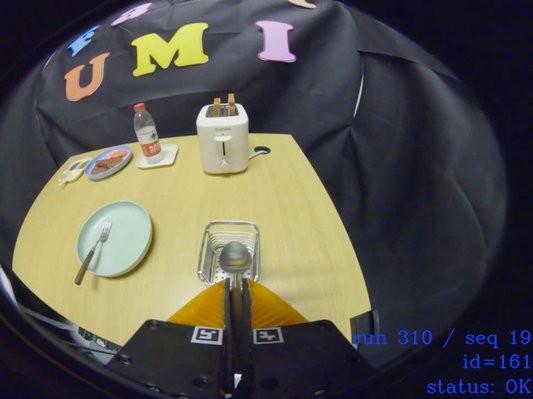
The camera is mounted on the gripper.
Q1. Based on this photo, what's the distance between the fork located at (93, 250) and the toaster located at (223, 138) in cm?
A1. 40.1 cm.

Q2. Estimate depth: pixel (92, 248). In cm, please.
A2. 21.3 cm.

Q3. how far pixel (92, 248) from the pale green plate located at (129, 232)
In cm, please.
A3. 10.0 cm.

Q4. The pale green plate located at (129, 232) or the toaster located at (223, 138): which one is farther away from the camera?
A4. The toaster.

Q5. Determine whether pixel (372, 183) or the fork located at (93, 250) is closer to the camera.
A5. The fork located at (93, 250).

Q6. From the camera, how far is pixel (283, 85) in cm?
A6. 65.2 cm.

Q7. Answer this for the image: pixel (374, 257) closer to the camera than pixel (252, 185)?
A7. No.

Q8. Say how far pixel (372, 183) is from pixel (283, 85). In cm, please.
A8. 65.2 cm.

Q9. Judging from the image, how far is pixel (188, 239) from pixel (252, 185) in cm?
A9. 22.4 cm.

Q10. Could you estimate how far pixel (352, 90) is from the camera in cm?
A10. 65.3 cm.

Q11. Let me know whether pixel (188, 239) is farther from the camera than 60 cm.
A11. No.

